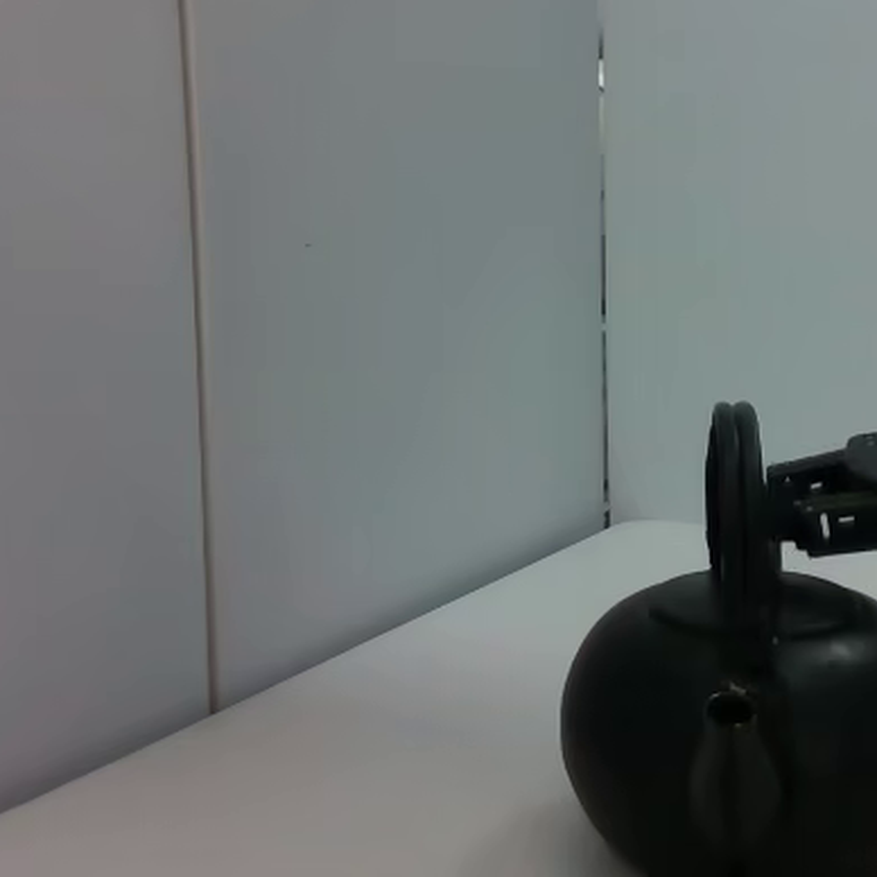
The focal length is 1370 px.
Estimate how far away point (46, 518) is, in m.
0.548
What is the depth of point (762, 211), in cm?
89.7
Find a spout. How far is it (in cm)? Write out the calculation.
Location: (733, 774)
Endpoints: (692, 775), (776, 775)
Span in pixels = 776 - 692 = 84 px
True span: about 2.5 cm
Depth = focal length * true span / span in pixels = 1370 * 2.5 / 84 = 40.8 cm
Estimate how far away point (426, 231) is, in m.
0.763
